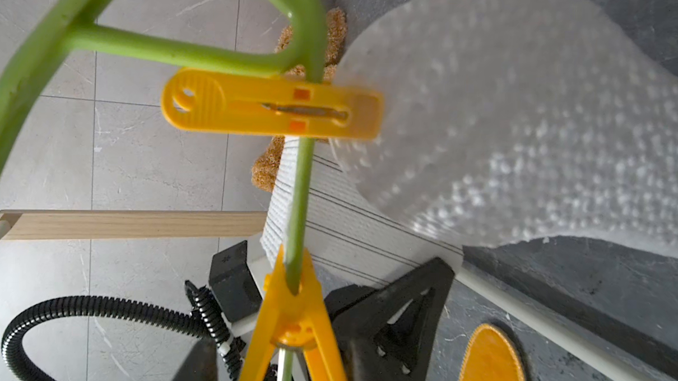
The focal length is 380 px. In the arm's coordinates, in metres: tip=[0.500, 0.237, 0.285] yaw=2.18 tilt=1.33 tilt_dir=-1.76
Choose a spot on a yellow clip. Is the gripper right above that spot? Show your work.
Yellow clip: pixel (280, 323)
Where the gripper would land: (324, 355)
Error right in the picture ≈ -0.008 m
Error up in the picture ≈ 0.007 m
Picture right, in the arm's axes = (cos(yaw), sin(yaw)) = (cos(2.18), sin(2.18)) = (-0.572, 0.820)
Picture up, in the arm's axes = (-sin(yaw), cos(yaw)) = (-0.820, -0.572)
Move = error right × picture right + error up × picture up = -0.008 × (-0.572, 0.820) + 0.007 × (-0.820, -0.572) = (-0.001, -0.011) m
Target = tip + move = (0.500, 0.237) + (-0.001, -0.011) = (0.499, 0.226) m
Length of the move = √((-0.001)² + (-0.011)²) = 0.011 m
Lined up (within 0.02 m)? 0.011 < 0.02, so yes
